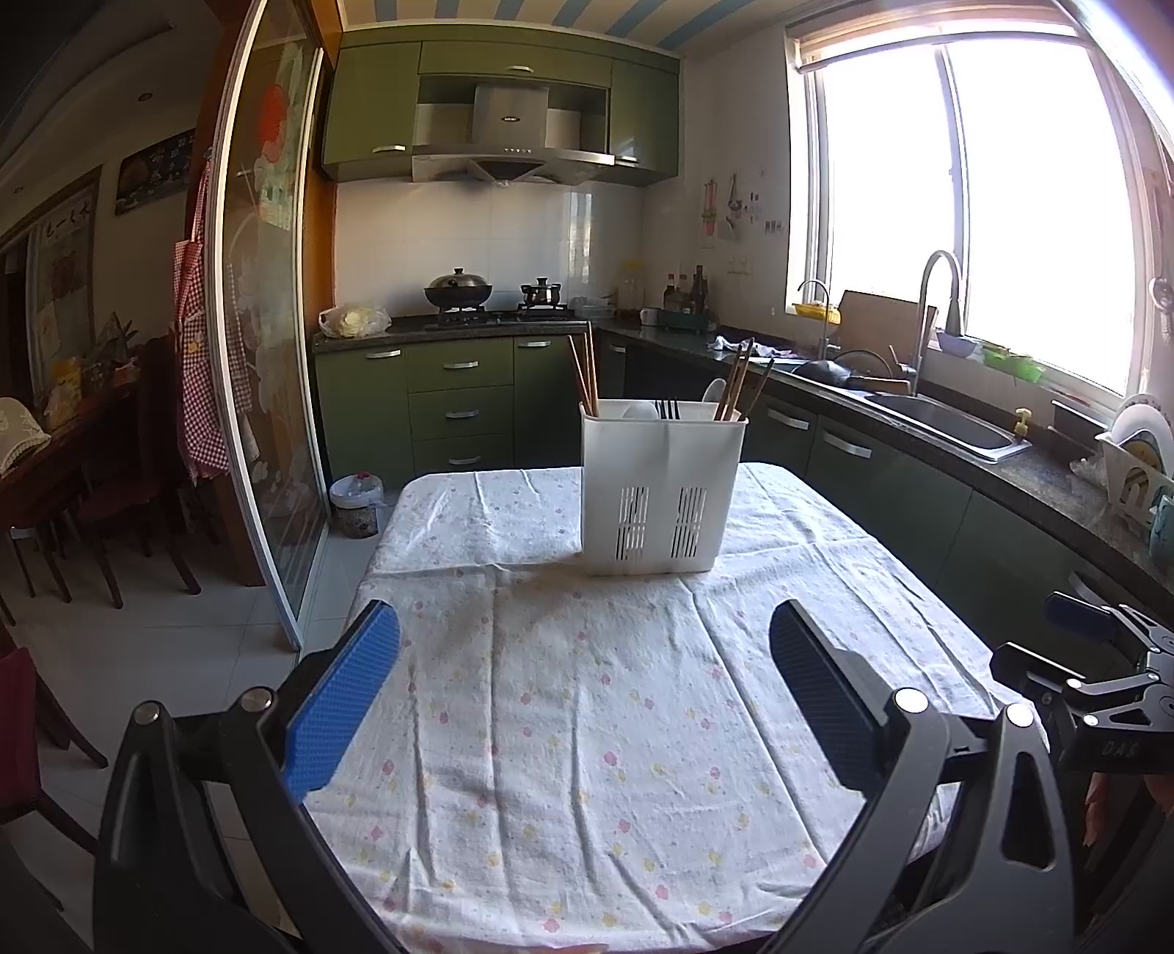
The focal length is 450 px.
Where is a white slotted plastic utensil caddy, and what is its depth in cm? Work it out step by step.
Pixel: (658, 481)
Edge pixels: (582, 486), (732, 486)
Span in the image = 732 - 582 = 150 px
True span ≈ 13.5 cm
Depth = focal length · true span / span in the image = 450 · 13.5 / 150 = 40.5 cm
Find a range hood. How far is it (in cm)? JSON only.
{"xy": [507, 147], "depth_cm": 156.7}
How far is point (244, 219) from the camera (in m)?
0.819
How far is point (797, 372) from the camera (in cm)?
115.8
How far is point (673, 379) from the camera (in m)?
1.441
